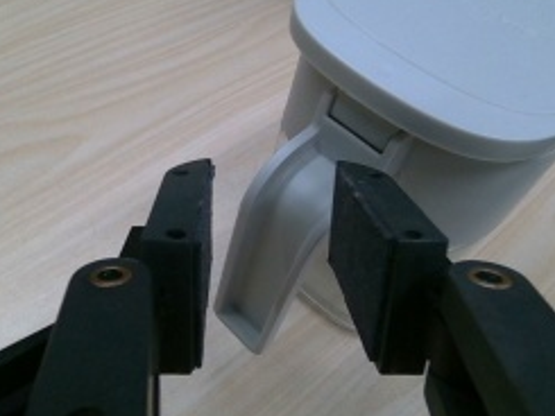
[INFO] more distant: point (270, 270) or point (225, 32): Point (225, 32).
[INFO] point (12, 186) distance from point (225, 32): 15.7 cm.
[INFO] distance camera to point (381, 297): 8.4 cm.
[INFO] point (28, 100)–point (386, 276) distance: 21.9 cm.
